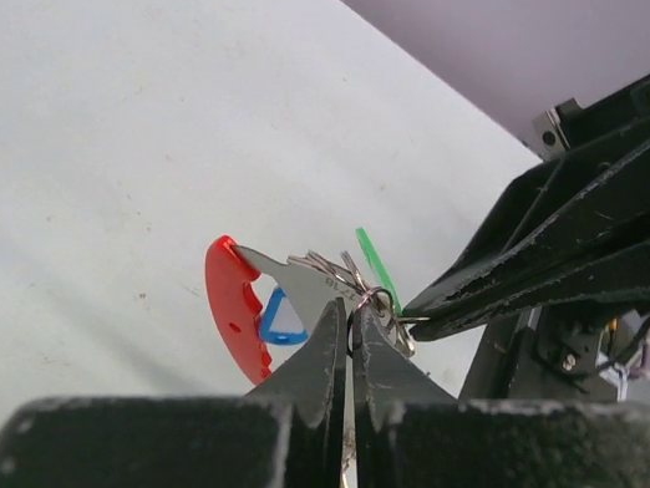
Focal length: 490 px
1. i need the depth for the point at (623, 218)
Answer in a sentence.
From the lens, the point at (623, 218) is about 13.3 cm away.
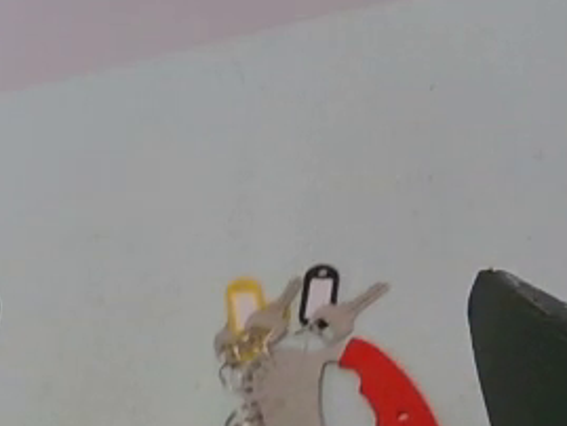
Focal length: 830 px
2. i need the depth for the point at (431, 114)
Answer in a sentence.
From the lens, the point at (431, 114) is about 60.6 cm away.
